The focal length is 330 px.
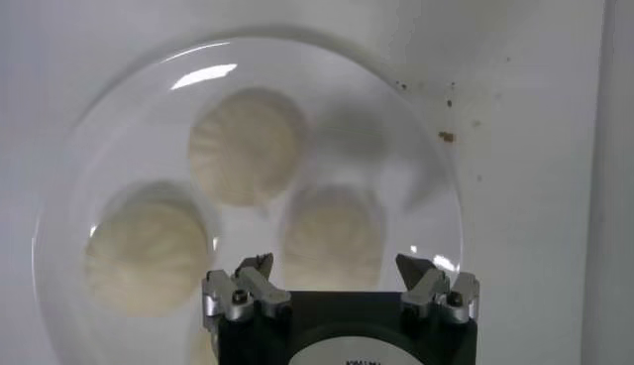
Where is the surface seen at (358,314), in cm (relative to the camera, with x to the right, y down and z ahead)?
(1.7, 5.9, 15.1)

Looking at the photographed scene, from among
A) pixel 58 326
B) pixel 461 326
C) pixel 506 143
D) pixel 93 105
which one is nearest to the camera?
pixel 461 326

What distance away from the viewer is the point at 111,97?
22.6 centimetres

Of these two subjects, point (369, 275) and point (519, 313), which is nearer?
point (369, 275)

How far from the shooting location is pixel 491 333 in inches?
11.84

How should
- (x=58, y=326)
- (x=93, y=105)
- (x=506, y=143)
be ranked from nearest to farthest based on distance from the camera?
1. (x=58, y=326)
2. (x=93, y=105)
3. (x=506, y=143)

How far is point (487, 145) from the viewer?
0.296 meters

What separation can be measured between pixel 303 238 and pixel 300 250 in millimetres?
10

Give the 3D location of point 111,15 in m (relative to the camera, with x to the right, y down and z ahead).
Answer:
(-0.161, -0.132, 0.251)

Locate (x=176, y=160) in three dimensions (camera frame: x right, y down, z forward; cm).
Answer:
(-11.1, -2.0, 25.3)

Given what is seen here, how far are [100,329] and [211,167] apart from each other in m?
0.144

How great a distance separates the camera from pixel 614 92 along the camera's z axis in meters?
0.312

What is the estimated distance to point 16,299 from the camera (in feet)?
0.807

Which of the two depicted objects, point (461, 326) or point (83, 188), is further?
point (83, 188)

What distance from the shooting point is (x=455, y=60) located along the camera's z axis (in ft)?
0.951

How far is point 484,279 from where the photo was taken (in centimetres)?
29.9

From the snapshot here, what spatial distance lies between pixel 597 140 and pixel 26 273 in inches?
19.83

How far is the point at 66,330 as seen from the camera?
23.1 centimetres

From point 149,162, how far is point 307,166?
0.398 ft

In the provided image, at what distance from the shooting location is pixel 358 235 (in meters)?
0.278

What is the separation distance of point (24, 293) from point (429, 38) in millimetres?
384

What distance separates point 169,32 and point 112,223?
153 mm
